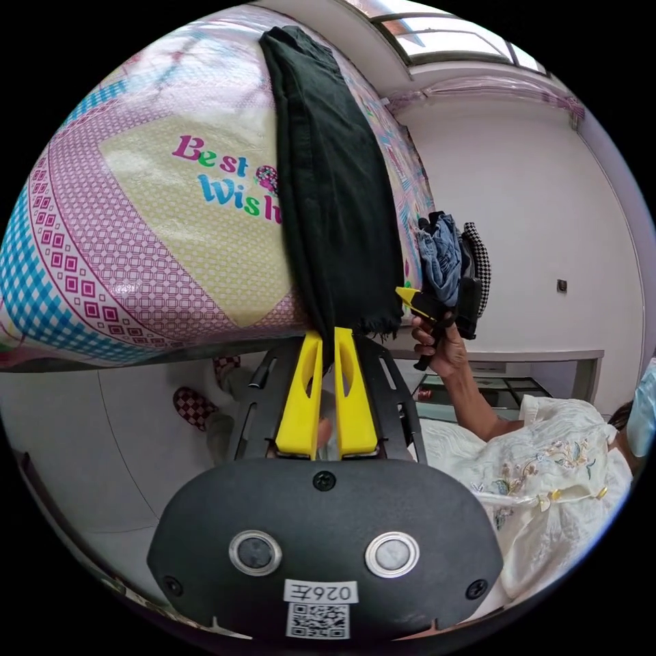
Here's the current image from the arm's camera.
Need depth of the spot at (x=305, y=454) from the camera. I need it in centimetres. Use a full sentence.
Looking through the camera, the spot at (x=305, y=454) is about 6.1 cm away.

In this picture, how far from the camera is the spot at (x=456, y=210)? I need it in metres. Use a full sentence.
The spot at (x=456, y=210) has a depth from the camera of 1.091 m.

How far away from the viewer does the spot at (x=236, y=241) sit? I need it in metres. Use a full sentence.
Seen from the camera, the spot at (x=236, y=241) lies at a depth of 0.106 m.

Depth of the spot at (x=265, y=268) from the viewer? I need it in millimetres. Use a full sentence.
The spot at (x=265, y=268) is at a depth of 125 mm.

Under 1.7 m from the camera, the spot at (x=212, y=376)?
Yes

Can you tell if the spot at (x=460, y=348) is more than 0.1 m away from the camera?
Yes

